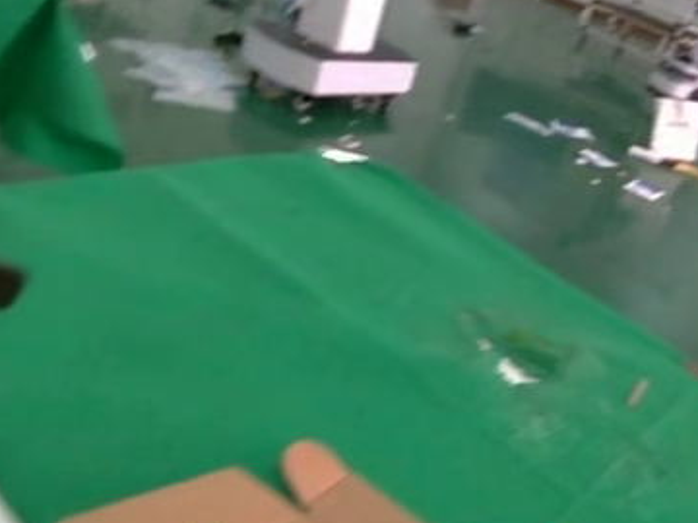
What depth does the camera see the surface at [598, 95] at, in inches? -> Approx. 186.0 inches
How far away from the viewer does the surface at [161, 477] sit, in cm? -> Approx. 47.1 centimeters
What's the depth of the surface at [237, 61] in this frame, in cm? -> Approx. 362.8 centimeters
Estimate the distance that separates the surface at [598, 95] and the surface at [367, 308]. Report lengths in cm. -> Approx. 448.5 centimeters
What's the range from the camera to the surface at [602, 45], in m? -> Approx. 6.016 meters
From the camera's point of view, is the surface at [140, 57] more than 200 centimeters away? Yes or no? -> Yes
